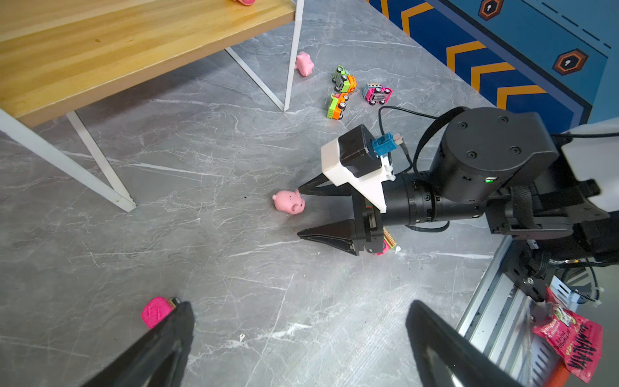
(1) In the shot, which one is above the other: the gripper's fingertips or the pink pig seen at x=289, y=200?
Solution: the pink pig seen at x=289, y=200
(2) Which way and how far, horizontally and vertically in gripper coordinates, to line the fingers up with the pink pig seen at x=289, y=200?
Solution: left 1.5 cm; down 6.6 cm
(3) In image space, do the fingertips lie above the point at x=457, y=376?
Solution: yes
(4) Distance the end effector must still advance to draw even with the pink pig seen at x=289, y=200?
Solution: about 21.2 cm
